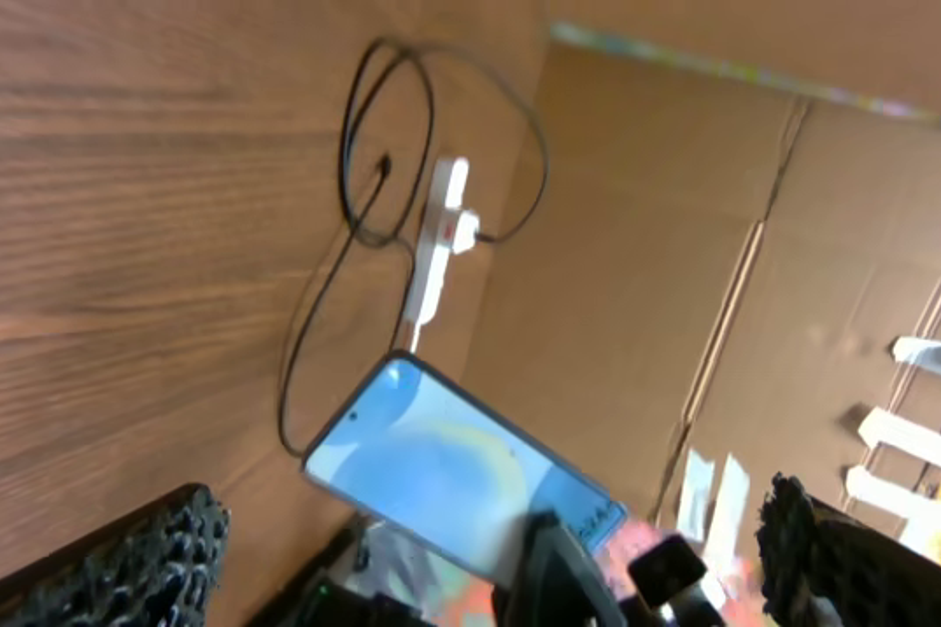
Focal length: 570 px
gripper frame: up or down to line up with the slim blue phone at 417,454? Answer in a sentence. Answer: In gripper coordinates, pointing straight at the slim blue phone at 417,454 requires the gripper to move down.
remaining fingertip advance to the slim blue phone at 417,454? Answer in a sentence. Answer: To be level with the slim blue phone at 417,454, the gripper must still advance 14.2 cm.
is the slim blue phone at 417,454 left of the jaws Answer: yes
